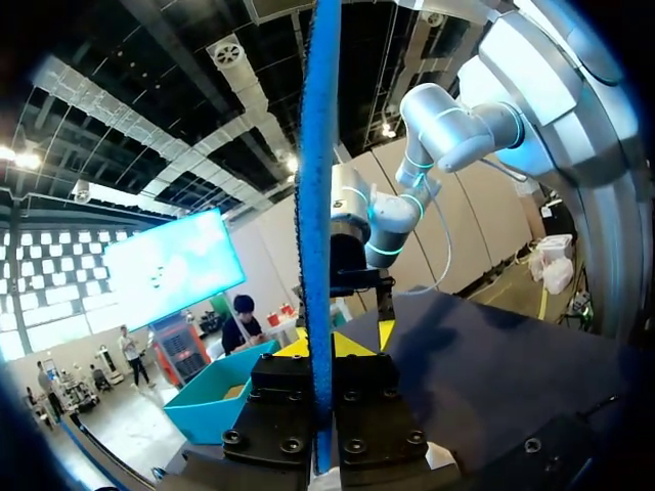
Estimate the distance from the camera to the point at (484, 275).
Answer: 2.03 m
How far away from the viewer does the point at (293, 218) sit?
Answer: 2.33 m
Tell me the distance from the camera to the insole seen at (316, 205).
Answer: 0.05 m
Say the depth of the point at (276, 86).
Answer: 3.85 m
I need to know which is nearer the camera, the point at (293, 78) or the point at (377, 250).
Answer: The point at (377, 250)
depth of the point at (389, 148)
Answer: 2.01 m
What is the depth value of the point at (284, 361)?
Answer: 0.08 m
